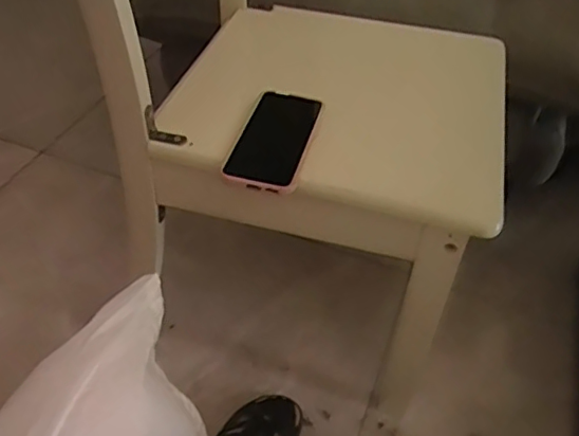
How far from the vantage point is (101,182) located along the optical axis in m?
1.165

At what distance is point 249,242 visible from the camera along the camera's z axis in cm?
108.0

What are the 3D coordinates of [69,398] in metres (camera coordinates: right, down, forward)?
(-0.139, 0.114, 0.376)

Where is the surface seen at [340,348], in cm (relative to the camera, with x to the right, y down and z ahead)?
(8.4, 21.4, 97.6)

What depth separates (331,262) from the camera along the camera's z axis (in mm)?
1047

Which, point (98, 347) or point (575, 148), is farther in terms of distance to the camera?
point (575, 148)

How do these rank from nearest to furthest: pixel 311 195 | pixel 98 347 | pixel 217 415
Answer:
1. pixel 98 347
2. pixel 311 195
3. pixel 217 415

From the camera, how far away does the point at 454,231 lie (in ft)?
2.008

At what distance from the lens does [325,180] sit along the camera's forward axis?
0.619 meters

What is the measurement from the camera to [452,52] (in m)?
0.640

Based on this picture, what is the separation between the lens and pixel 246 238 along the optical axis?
108.6 cm

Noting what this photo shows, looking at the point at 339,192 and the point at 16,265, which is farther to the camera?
the point at 16,265

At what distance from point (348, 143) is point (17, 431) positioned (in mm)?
424

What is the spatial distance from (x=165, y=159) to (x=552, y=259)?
766 mm

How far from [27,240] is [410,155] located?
2.482 ft

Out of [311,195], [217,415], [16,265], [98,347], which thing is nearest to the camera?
[98,347]

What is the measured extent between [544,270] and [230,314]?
1.877ft

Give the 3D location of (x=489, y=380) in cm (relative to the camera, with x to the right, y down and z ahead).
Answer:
(32.1, 26.0, 95.4)

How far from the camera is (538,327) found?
1.021 metres

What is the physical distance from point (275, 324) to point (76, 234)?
0.402 metres

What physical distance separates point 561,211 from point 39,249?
3.142 ft

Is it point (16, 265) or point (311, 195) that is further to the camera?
point (16, 265)

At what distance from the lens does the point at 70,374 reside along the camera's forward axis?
0.388 meters
